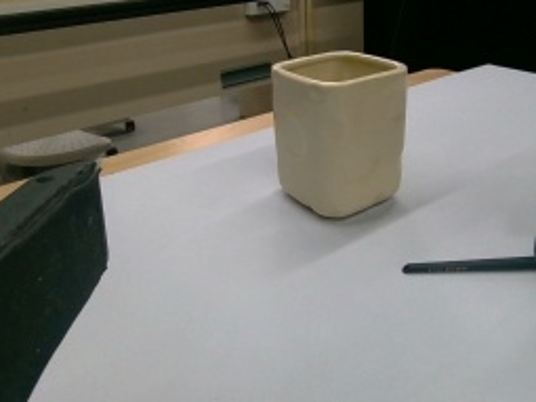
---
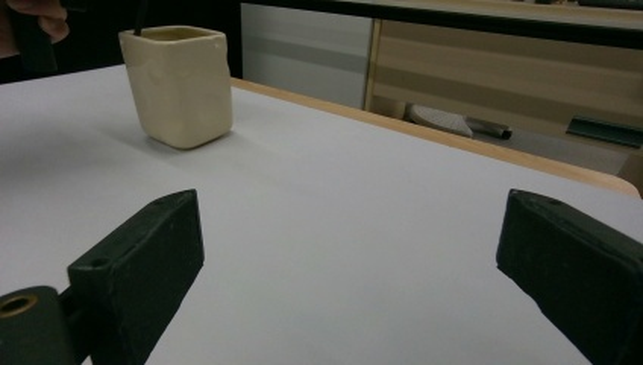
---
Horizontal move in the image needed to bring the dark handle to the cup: right.
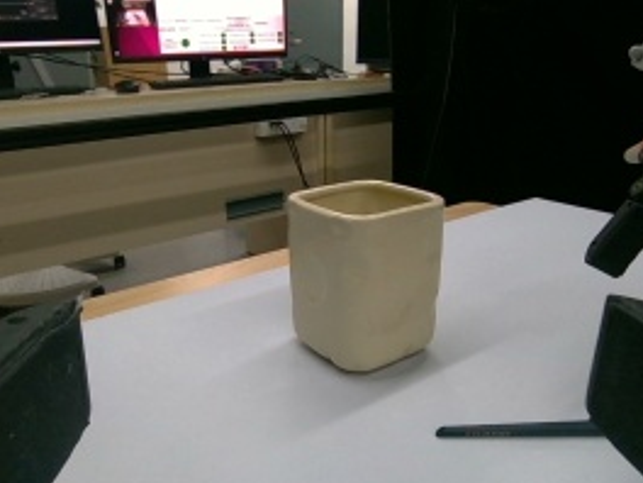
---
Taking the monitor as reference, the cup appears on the right side in the photo.
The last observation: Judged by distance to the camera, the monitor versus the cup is farther.
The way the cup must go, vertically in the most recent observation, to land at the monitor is up.
